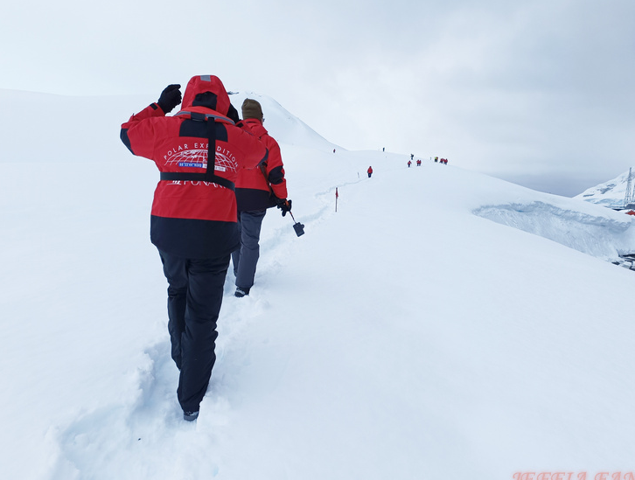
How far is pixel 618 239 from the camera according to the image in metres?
27.0

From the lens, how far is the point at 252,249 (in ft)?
12.6

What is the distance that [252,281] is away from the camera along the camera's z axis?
152 inches

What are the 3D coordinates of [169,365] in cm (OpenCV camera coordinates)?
(-135, 110, 259)

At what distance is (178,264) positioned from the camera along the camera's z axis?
6.94 ft

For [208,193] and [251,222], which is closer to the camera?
[208,193]

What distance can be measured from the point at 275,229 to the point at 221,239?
4.63m

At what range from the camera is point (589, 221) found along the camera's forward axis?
85.2 ft

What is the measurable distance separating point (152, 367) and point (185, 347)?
549mm

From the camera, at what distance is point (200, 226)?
1.99 meters

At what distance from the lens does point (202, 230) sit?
6.55ft

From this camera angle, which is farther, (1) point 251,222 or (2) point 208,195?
(1) point 251,222

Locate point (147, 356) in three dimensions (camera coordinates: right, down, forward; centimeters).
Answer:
(-148, 98, 247)

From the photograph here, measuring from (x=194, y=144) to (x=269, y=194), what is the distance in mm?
1899

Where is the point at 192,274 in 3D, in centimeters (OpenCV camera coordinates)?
(-94, 25, 212)

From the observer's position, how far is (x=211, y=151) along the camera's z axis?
1.98 metres

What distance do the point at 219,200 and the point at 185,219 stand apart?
259mm

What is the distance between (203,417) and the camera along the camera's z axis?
205cm

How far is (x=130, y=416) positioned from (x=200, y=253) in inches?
49.0

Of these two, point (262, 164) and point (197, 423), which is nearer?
point (197, 423)

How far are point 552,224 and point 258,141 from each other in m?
30.1
